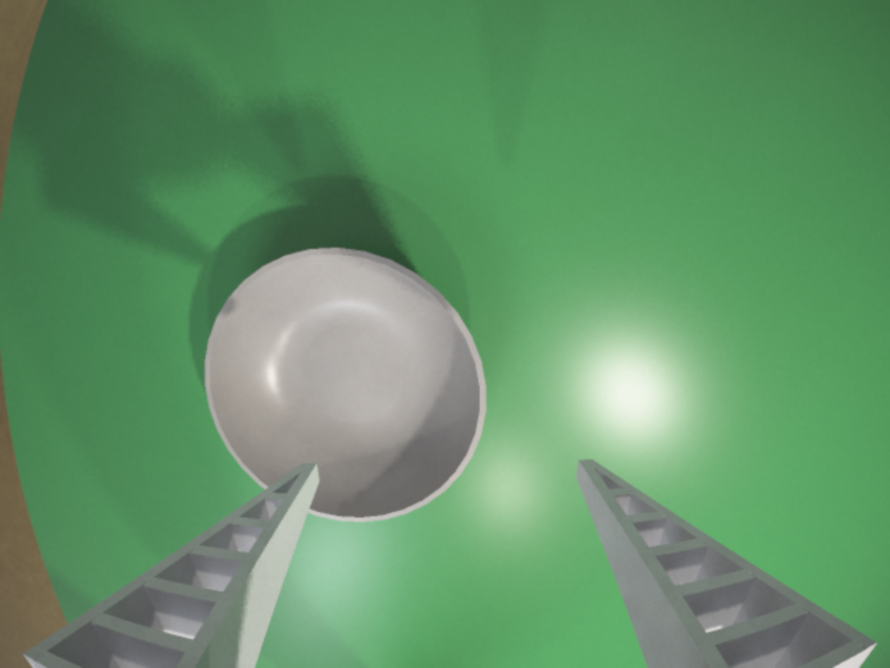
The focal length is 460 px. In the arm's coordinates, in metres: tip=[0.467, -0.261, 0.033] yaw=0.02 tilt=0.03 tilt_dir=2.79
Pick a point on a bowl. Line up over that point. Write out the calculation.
Bowl: pixel (346, 382)
Going straight down, the gripper lands at: (451, 373)
Error right in the picture: about -0.059 m
Error up in the picture: about -0.009 m
Picture right, in the arm's axes = (cos(yaw), sin(yaw)) = (cos(0.02), sin(0.02)) = (1.000, 0.020)
Picture up, in the arm's axes = (-sin(yaw), cos(yaw)) = (-0.020, 1.000)
Move = error right * picture right + error up * picture up = -0.059 * (1.000, 0.020) + (-0.009) * (-0.020, 1.000) = (-0.059, -0.010) m
Goal = tip + move = (0.467, -0.261) + (-0.059, -0.010) = (0.408, -0.271) m
Length of the move = sqrt((-0.059)^2 + (-0.010)^2) = 0.060 m
Lined up to begin with (within 0.02 m)? 0.060 >= 0.02, so no
